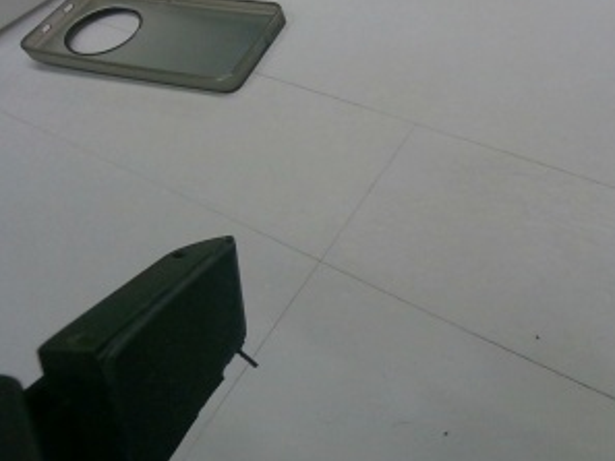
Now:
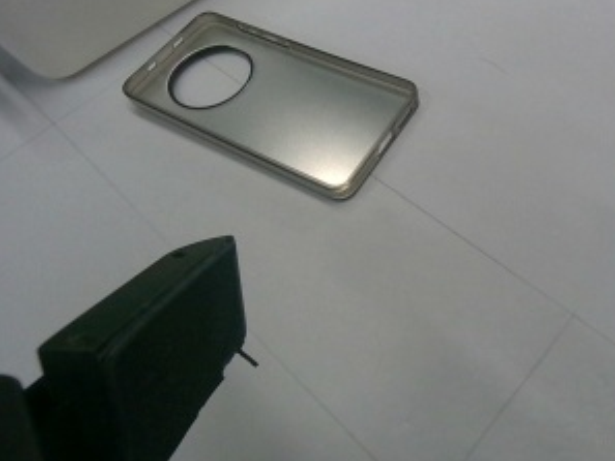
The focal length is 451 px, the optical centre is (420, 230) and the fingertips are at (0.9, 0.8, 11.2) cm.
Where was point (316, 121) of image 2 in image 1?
[201, 45]
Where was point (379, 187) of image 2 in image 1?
[262, 78]
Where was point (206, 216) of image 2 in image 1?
[113, 124]
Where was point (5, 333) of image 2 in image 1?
out of view
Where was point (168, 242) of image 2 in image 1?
[82, 149]
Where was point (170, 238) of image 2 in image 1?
[83, 145]
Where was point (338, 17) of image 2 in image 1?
out of view
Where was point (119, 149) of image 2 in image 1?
[25, 94]
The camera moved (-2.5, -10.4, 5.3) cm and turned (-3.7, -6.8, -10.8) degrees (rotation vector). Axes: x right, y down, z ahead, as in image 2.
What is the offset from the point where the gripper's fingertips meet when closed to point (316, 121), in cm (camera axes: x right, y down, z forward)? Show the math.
Same point in image 1: (201, 45)
Lens distortion: small
Without the rotation = (201, 45) rotated by (3.7, 6.8, 10.8) degrees = (298, -13)
Disparity in y = -13 − 121 = -134 px
Pixels from centre = -13 − 230 = -243 px
Depth = (focal length × move down − pixels from centre × move ahead) / disparity = (451 × (-10.4) − (-243) × 5.3) / (-134) = (-4690.4 − (-1287.9)) / (-134) = -3402.5 / (-134) = 25.4 cm
Right of the camera = (x − centre x) × depth / focal length = (316 − 420) × 25.4 / 451 = -5.9 cm
Down from the camera = (y − centre y) × depth / focal length = (121 − 230) × 25.4 / 451 = -6.1 cm
Offset = (right, down, depth) − fingertips = (-5.9, -6.1, 25.4) − (0.9, 0.8, 11.2) = (-6.8, -6.9, 14.2) cm
Between the fingers? no
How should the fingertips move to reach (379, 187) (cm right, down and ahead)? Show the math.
Same point in image 1: (262, 78)
Lens distortion: small
Without the rotation = (262, 78) rotated by (3.7, 6.8, 10.8) degrees = (350, 28)
Disparity in y = 28 − 187 = -159 px
Pixels from centre = 28 − 230 = -202 px
Depth = (focal length × move down − pixels from centre × move ahead) / disparity = (451 × (-10.4) − (-202) × 5.3) / (-159) = (-4690.4 − (-1070.6)) / (-159) = -3619.8 / (-159) = 22.8 cm
Right of the camera = (x − centre x) × depth / focal length = (379 − 420) × 22.8 / 451 = -2.1 cm
Down from the camera = (y − centre y) × depth / focal length = (187 − 230) × 22.8 / 451 = -2.2 cm
Offset = (right, down, depth) − fingertips = (-2.1, -2.2, 22.8) − (0.9, 0.8, 11.2) = (-3.0, -3.0, 11.6) cm
Between the fingers? no
